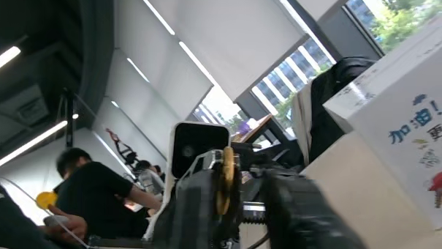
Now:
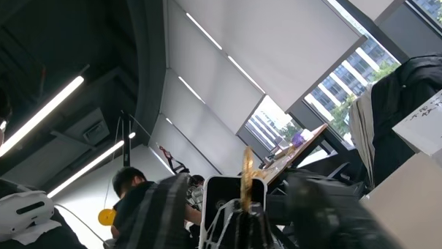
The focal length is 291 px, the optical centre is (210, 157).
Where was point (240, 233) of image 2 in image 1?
moved
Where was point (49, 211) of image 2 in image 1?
out of view
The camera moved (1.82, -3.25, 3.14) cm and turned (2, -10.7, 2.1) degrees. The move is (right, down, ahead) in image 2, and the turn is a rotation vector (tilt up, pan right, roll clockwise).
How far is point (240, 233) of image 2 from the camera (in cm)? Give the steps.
In image 1: it moved, so can't triangulate
Depth ≈ 8.7 cm
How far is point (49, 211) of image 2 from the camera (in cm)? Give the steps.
In image 1: out of view, so can't triangulate
Depth ≈ 60.1 cm
